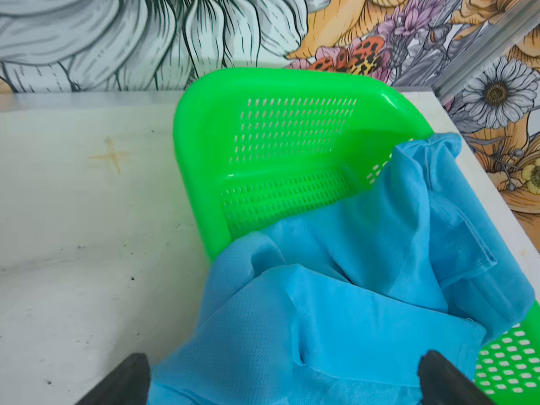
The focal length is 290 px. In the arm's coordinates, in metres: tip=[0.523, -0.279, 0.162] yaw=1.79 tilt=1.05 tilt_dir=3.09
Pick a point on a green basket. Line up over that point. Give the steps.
Green basket: at (286, 139)
Where the gripper would land: (239, 377)
Error right in the image ≈ 0.055 m
Error up in the image ≈ 0.201 m
Image right, in the arm's axes = (cos(yaw), sin(yaw)) = (cos(1.79), sin(1.79)) = (-0.217, 0.976)
Image up, in the arm's axes = (-sin(yaw), cos(yaw)) = (-0.976, -0.217)
Move = error right × image right + error up × image up = 0.055 × (-0.217, 0.976) + 0.201 × (-0.976, -0.217) = (-0.208, 0.010) m
Goal = tip + move = (0.523, -0.279) + (-0.208, 0.010) = (0.315, -0.269) m
Distance to move = √((-0.208)² + 0.010²) = 0.208 m
Lined up already (within 0.02 m)? 0.208 ≥ 0.02, so no
